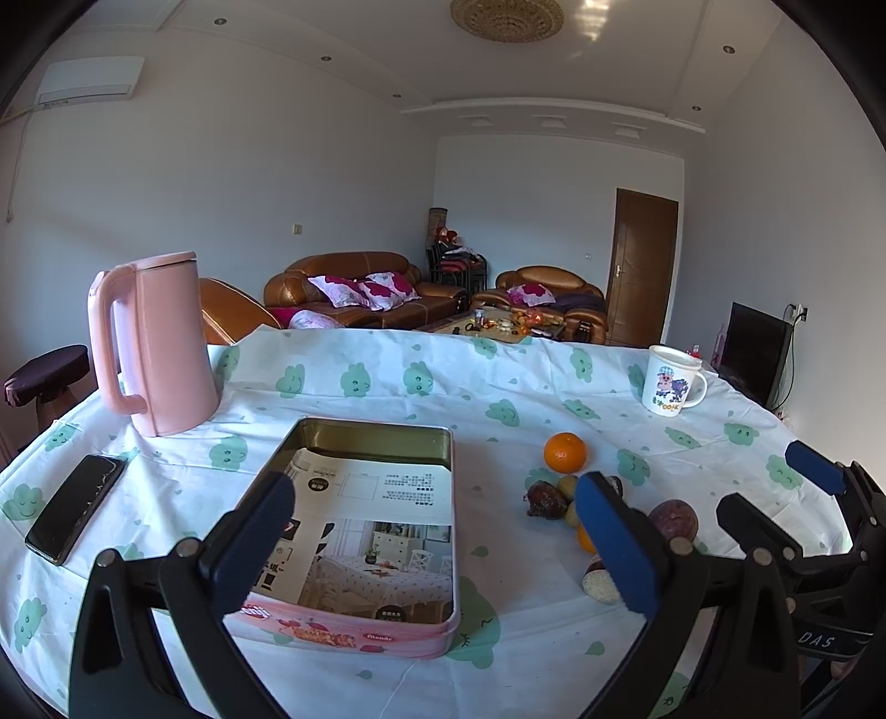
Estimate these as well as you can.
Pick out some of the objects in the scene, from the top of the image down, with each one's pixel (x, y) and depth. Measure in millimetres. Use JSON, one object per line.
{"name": "pink floral pillow", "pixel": [396, 282], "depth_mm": 3248}
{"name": "brown leather sofa", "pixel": [292, 287], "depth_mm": 2448}
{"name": "pink floral pillow", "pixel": [341, 292], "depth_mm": 2498}
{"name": "pink floral pillow", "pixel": [530, 295], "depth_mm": 3591}
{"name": "pink floral pillow", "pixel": [380, 297], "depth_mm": 2876}
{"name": "brown leather sofa", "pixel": [230, 314], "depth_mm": 1136}
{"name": "pink floral pillow", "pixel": [304, 318], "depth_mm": 1487}
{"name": "brown leather sofa", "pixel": [585, 326], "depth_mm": 3262}
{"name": "pink electric kettle", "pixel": [165, 365], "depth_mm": 310}
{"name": "white cartoon mug", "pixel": [674, 381], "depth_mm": 434}
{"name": "orange fruit", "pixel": [565, 453], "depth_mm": 320}
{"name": "dark dried fruit", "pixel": [545, 500], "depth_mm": 253}
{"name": "dark dried fruit", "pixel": [673, 518], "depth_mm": 199}
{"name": "pink rectangular tin box", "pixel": [406, 585], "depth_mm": 200}

